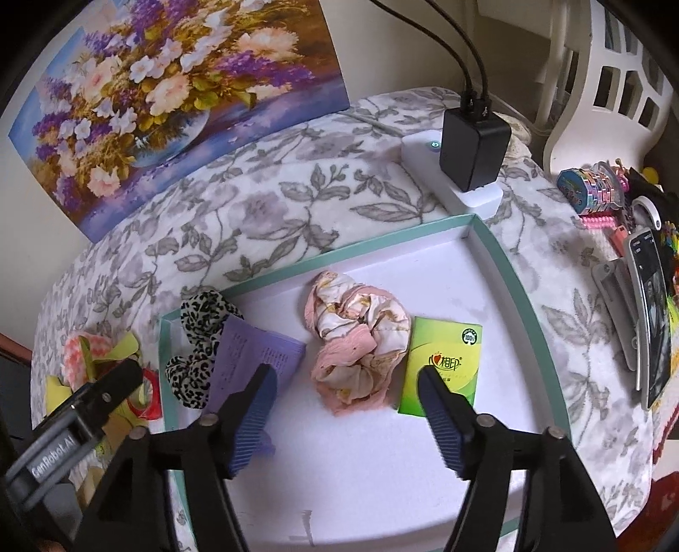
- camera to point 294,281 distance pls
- around 210 millimeters
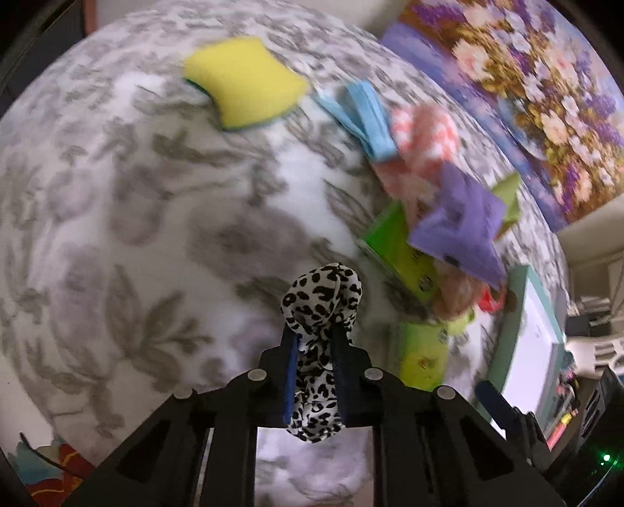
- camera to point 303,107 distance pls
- around 183 millimeters
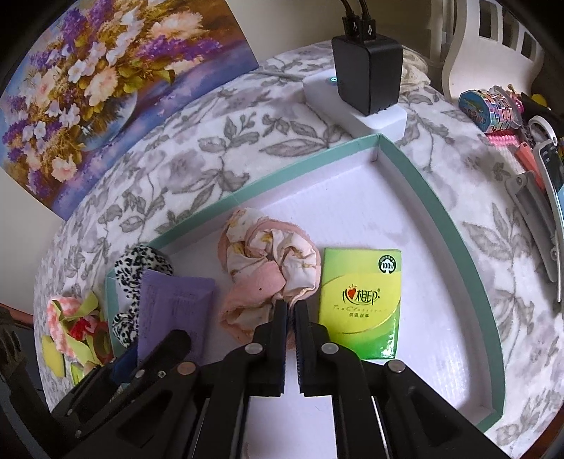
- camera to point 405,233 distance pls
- around 138 millimeters
